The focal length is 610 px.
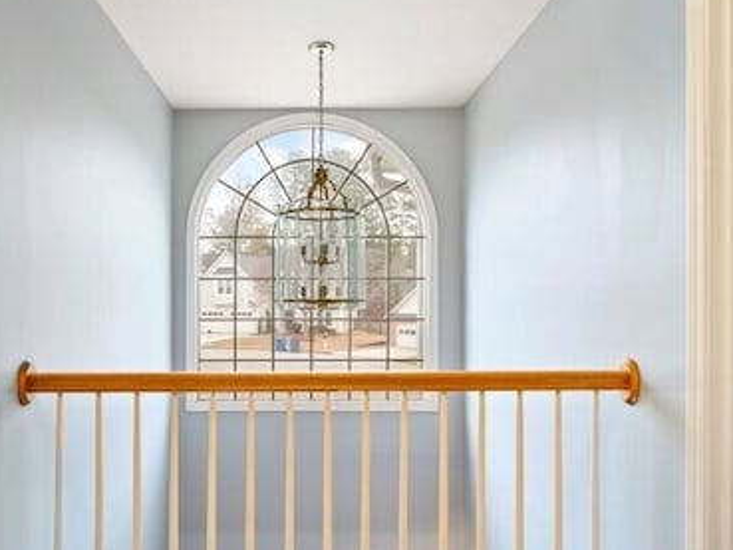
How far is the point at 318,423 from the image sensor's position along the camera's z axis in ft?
13.4

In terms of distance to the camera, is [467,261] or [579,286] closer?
[579,286]

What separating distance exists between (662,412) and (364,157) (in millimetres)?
2885

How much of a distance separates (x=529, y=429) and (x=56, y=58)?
236 cm

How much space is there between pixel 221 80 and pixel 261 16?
930mm

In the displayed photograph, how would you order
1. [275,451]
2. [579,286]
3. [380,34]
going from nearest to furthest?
[579,286]
[380,34]
[275,451]

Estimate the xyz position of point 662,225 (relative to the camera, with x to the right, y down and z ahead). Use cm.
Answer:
(77, -13, 167)

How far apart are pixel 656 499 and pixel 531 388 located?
1.36 feet

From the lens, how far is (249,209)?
4147 millimetres

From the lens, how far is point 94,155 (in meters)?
2.34

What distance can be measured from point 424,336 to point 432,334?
2.8 inches

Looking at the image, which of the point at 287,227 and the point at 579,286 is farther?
the point at 287,227

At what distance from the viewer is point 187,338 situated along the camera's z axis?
13.1 feet

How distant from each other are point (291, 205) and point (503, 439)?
5.26ft

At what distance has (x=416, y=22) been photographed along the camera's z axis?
8.74 feet

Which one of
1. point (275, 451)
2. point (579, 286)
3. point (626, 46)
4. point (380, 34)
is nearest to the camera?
point (626, 46)

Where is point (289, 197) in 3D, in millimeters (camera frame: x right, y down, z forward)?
(-540, -530, 4086)

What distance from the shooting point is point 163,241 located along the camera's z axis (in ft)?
12.2

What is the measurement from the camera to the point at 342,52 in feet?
9.78

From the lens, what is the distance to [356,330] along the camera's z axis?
4276 millimetres

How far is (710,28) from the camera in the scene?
1499 millimetres

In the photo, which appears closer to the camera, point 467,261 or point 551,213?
point 551,213

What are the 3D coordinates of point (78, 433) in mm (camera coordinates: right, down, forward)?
(-1064, 585, 2138)
